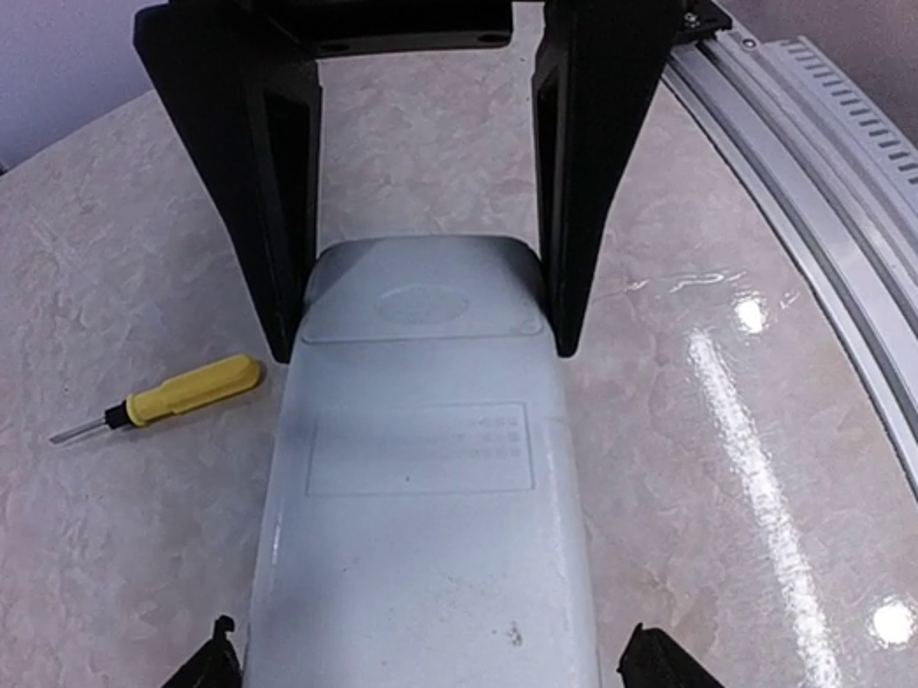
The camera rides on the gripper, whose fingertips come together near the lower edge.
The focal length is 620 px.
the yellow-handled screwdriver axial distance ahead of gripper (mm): 215
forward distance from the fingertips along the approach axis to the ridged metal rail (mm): 225
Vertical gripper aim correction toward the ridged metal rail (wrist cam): up
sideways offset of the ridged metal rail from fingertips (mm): 232 right
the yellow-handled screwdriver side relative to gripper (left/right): left
